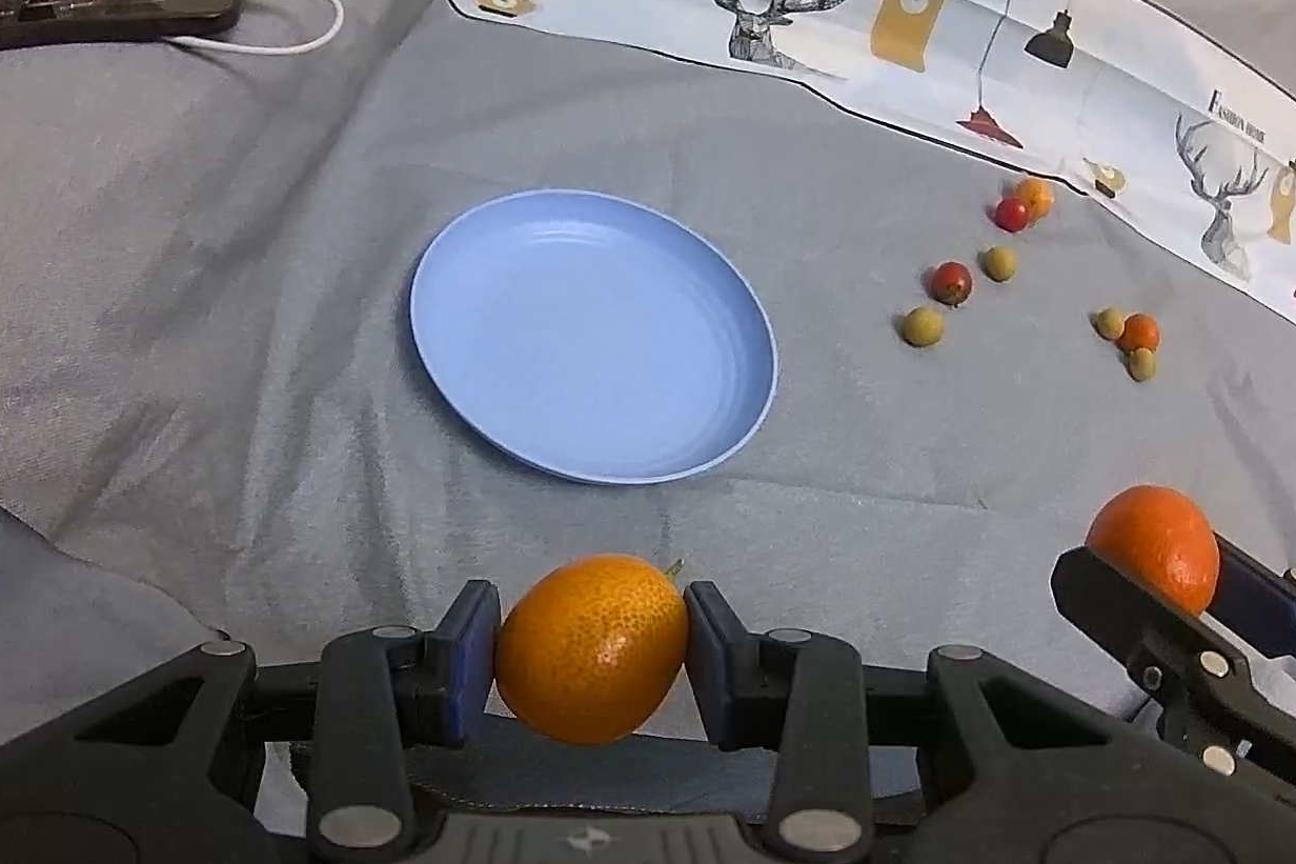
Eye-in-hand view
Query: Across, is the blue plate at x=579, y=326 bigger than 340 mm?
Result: no
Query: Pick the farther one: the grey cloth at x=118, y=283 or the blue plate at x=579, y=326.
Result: the blue plate
